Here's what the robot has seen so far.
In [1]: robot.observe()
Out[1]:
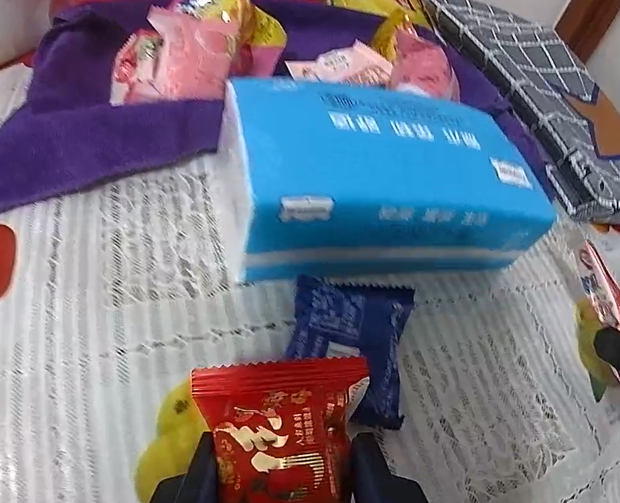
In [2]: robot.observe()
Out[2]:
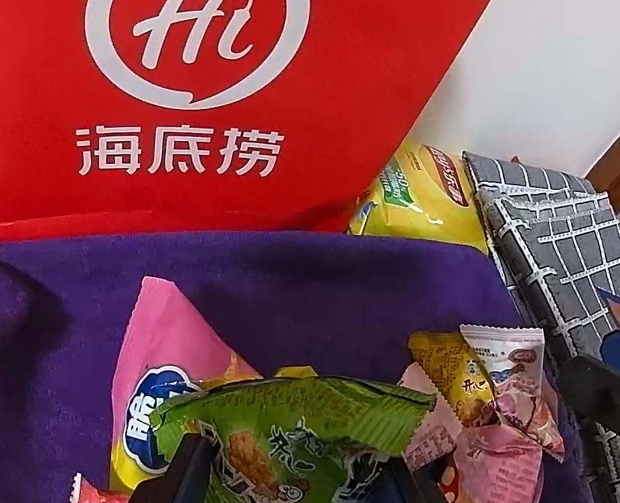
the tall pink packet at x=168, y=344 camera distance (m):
0.142
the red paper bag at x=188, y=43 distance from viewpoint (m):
0.140
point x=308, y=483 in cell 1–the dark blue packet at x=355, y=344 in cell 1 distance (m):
0.068
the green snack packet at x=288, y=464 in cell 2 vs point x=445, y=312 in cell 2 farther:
point x=445, y=312 in cell 2
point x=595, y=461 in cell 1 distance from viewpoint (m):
0.160
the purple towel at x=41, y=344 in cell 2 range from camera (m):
0.172
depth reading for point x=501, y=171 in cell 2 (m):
0.347
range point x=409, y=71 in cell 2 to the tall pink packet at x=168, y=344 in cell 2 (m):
0.156
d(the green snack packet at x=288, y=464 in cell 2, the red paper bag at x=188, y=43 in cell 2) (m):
0.148
